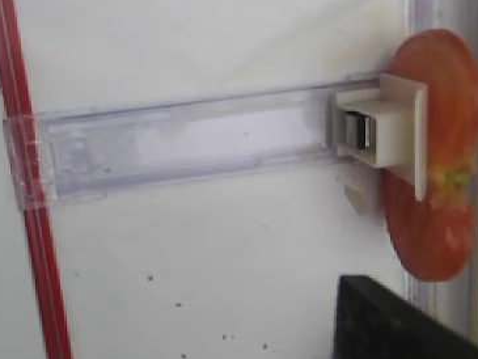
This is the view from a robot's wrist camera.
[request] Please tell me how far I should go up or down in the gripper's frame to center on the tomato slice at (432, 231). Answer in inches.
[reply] down by 1.3
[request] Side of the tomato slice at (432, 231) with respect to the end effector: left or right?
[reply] right
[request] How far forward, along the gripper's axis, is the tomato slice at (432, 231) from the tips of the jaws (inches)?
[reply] 4.2
